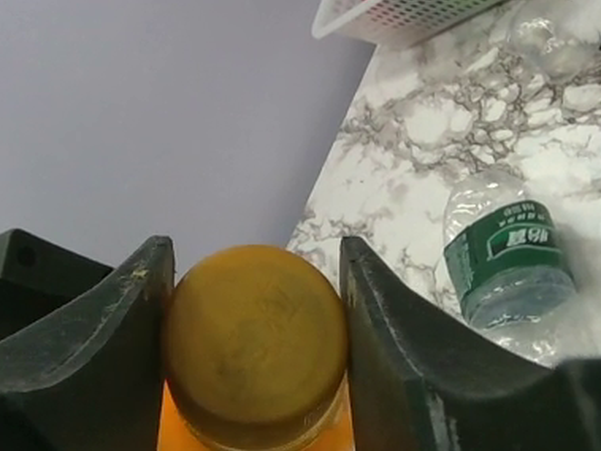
the green label seen at x=505, y=261 depth value (cm) ... 38.2
depth reading for the point at x=506, y=288 (cm) ... 37.5
shallower of the point at x=411, y=326 and the point at x=512, y=53 ... point at x=411, y=326
depth at the point at x=487, y=119 (cm) ... 54.2
